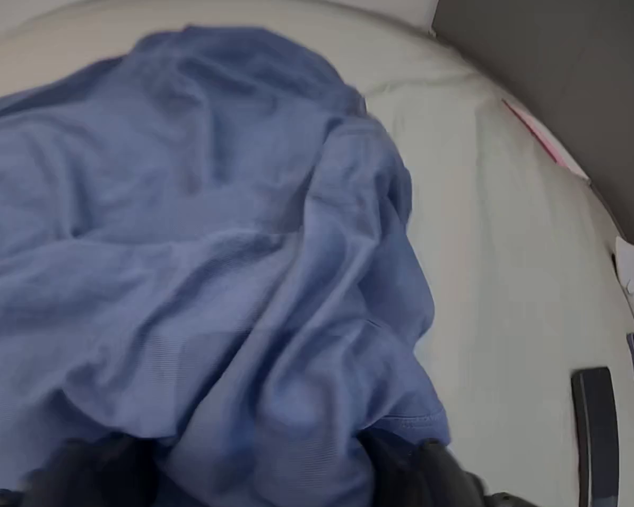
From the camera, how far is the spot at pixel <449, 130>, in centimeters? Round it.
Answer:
It's about 29 centimeters away.
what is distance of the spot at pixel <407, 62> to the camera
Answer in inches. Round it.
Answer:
It's roughly 18 inches from the lens.
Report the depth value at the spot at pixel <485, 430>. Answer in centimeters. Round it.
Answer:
It's 12 centimeters away.
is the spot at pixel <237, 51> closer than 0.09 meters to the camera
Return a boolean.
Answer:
false
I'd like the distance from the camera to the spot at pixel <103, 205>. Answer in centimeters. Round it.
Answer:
Estimated at 14 centimeters.
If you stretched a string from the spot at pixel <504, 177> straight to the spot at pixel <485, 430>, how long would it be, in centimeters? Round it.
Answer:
It's about 25 centimeters.
